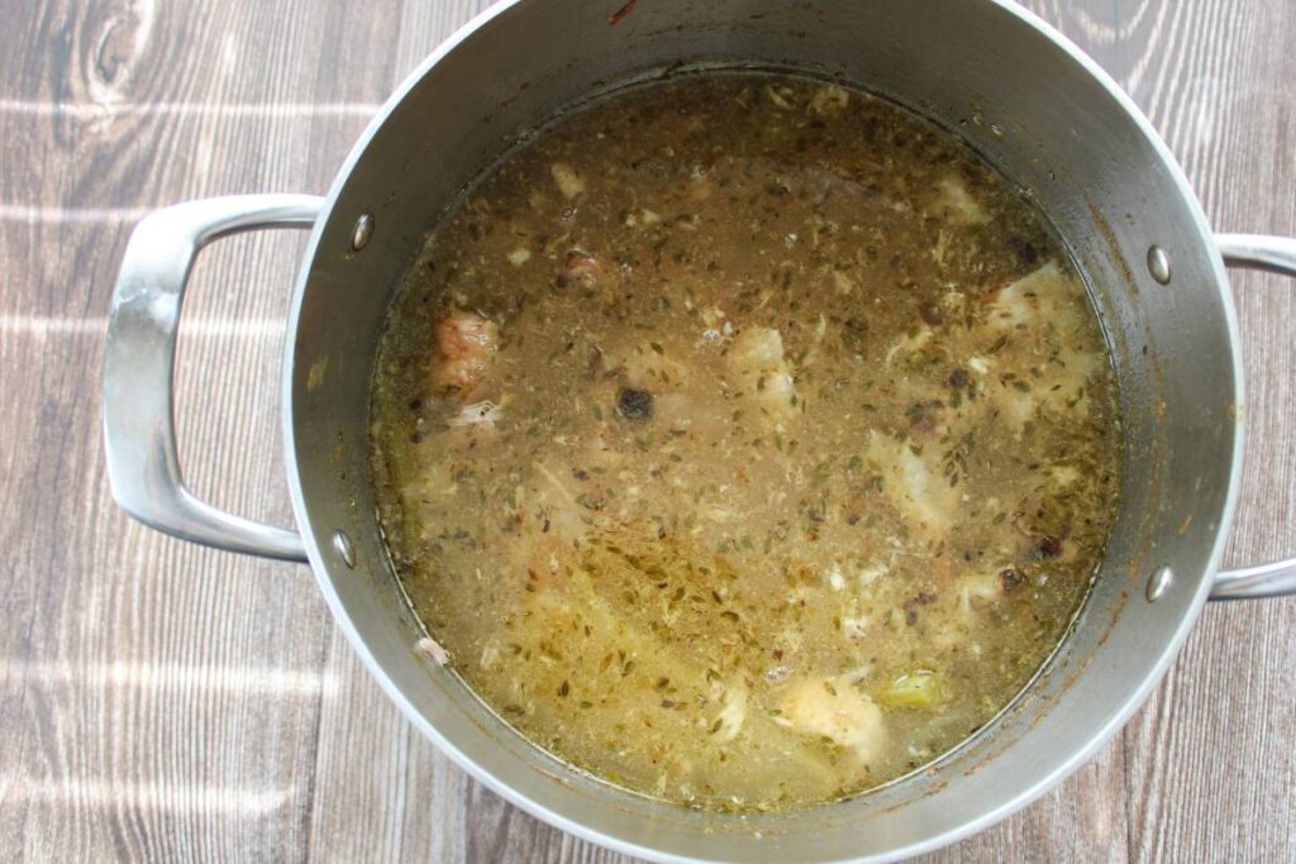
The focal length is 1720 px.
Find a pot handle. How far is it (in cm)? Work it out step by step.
Pixel: (156, 363)
Edge pixels: (166, 531), (184, 205)
Span in pixels = √((184 - 166)² + (531 - 205)²) = 326 px
Physical span ≈ 9.5 cm
Distance from the camera = focal length × physical span / span in pixels = 1720 × 9.5 / 326 = 50.1 cm
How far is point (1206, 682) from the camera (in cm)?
59.9
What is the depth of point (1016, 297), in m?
0.609
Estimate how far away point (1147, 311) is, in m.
0.593
